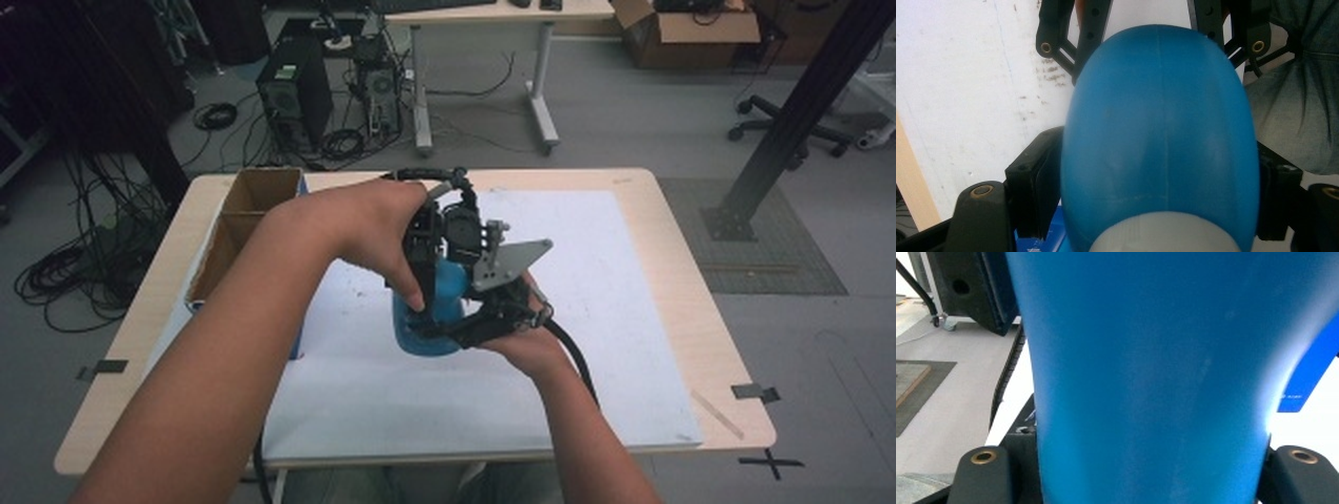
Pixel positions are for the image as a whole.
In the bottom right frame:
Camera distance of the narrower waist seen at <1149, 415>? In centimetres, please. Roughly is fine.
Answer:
5 centimetres, roughly.
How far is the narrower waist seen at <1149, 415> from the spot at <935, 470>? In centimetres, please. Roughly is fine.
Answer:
Roughly 120 centimetres in a straight line.
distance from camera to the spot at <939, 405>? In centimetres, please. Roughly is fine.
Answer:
It's roughly 128 centimetres from the lens.
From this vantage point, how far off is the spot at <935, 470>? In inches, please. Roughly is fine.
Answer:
About 39 inches from the camera.
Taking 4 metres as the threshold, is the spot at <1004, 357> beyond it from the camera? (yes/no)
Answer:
No
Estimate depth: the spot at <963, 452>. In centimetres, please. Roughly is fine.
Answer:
About 106 centimetres from the camera.
